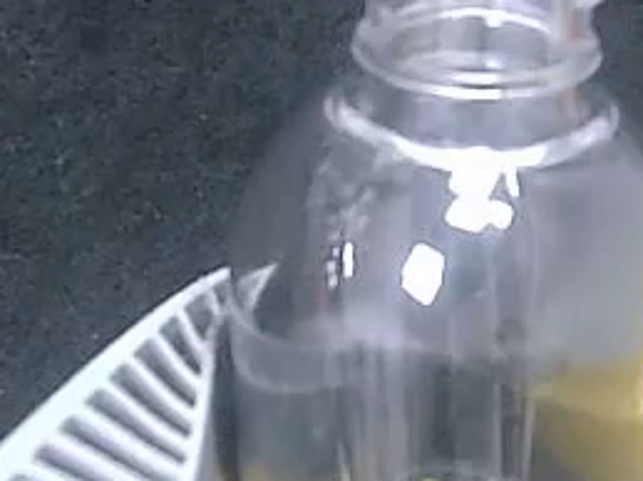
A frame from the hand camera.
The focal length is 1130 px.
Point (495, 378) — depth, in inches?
Approximately 3.9 in.
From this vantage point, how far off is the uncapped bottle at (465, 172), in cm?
About 10.1 cm from the camera.
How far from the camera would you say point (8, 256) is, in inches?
Its depth is about 7.8 in.
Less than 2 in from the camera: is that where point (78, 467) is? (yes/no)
No.
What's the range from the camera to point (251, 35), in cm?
Somewhere near 21.1 cm.
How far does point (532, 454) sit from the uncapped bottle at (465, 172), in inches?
My estimate is 1.0 in.
